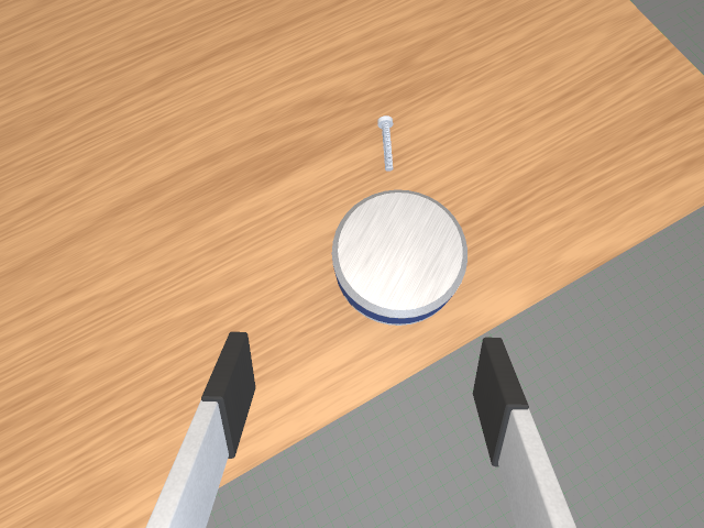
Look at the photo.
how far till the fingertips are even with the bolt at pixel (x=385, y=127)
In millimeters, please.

Around 222mm forward.

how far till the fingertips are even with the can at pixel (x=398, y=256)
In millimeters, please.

Around 122mm forward.

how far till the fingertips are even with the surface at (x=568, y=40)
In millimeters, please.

Around 291mm forward.

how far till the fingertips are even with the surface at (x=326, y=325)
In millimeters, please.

Around 119mm forward.

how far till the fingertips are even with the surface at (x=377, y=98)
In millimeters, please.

Around 251mm forward.

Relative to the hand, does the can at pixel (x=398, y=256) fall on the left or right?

Right, I think.

